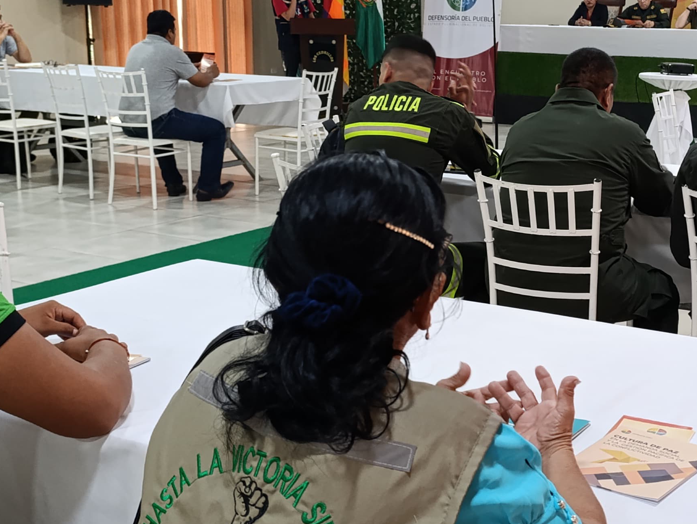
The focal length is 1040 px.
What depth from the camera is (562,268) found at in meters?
3.26

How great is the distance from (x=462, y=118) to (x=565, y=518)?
2770 millimetres

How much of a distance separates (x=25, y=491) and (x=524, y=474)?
3.22 ft

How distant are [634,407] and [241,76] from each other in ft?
22.9

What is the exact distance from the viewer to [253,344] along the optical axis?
113 cm

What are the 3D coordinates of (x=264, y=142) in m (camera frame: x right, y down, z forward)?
(-0.66, -0.99, 8.85)

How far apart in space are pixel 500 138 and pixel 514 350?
323 inches

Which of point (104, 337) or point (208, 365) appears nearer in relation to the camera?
point (208, 365)

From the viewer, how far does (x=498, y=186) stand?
331 centimetres

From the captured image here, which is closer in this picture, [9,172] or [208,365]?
[208,365]

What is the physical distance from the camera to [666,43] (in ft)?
28.8

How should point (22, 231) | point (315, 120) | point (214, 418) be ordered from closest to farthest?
point (214, 418)
point (22, 231)
point (315, 120)

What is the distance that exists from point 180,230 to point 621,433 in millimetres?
5227

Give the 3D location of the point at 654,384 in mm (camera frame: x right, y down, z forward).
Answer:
(487, 197, 1613)

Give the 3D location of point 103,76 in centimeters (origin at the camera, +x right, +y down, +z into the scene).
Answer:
(-167, -130, 765)

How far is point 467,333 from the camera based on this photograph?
1900mm

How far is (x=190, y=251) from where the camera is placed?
19.3 feet

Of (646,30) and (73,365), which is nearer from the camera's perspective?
(73,365)

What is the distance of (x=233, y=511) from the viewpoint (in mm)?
1002

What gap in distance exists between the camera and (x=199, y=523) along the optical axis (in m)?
1.02

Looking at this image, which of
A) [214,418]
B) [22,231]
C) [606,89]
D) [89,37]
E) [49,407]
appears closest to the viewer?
[214,418]

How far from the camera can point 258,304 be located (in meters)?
2.12

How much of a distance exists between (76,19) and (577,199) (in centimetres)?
750
